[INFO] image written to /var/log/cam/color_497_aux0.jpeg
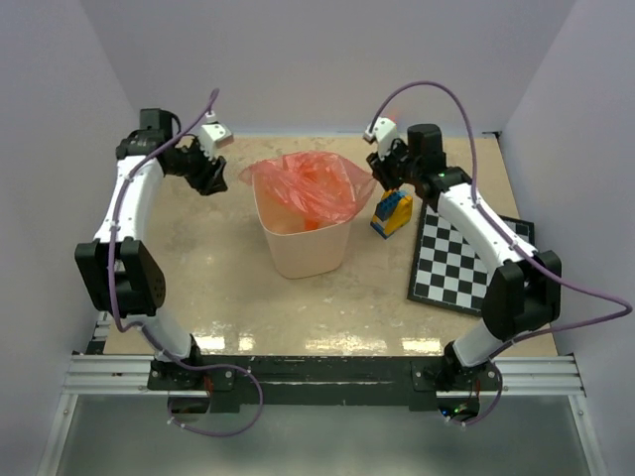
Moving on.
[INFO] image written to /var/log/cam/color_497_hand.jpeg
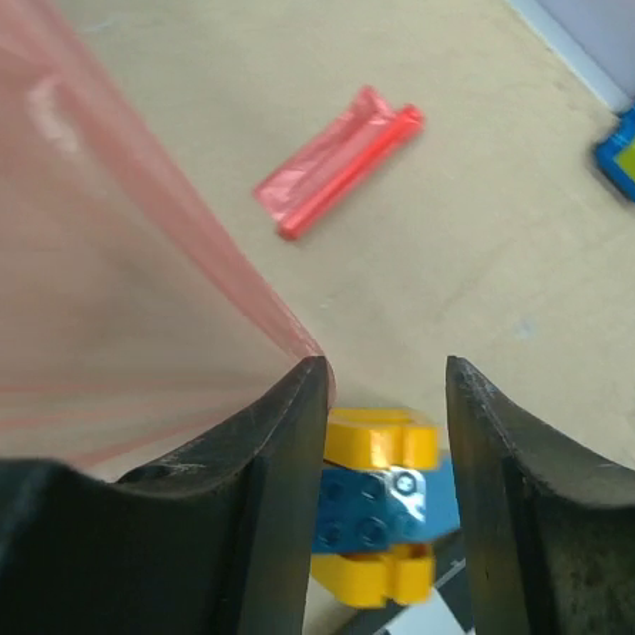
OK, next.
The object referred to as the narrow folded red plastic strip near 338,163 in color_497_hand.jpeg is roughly 112 millimeters long.
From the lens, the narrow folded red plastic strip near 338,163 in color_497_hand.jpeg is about 367 millimeters away.
